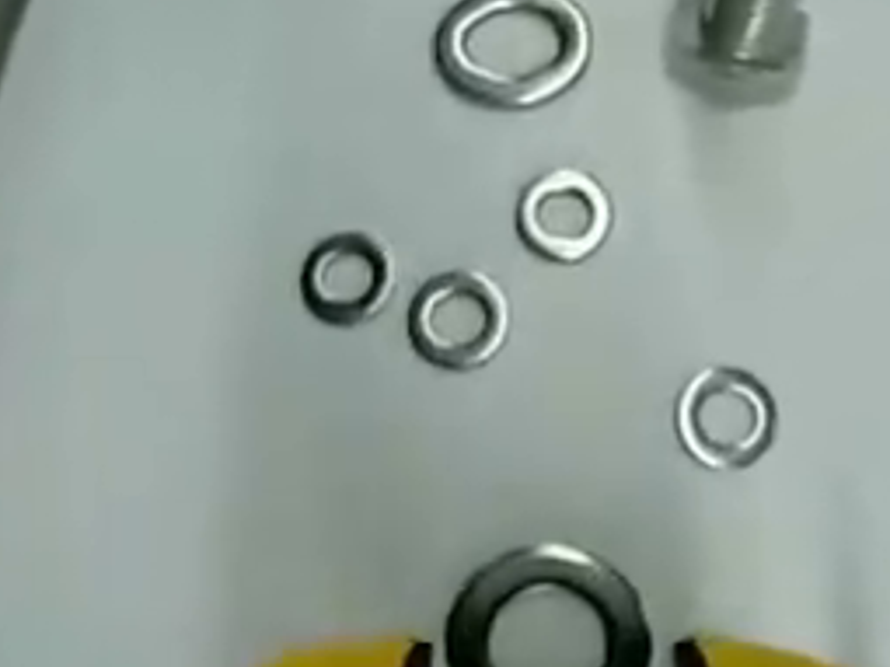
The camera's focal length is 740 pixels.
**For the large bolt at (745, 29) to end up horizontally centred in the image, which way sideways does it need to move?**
Left.

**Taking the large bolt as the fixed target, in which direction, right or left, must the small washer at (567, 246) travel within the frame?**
Right.

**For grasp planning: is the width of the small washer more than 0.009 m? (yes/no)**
Yes.

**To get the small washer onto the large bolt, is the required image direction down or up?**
Up.

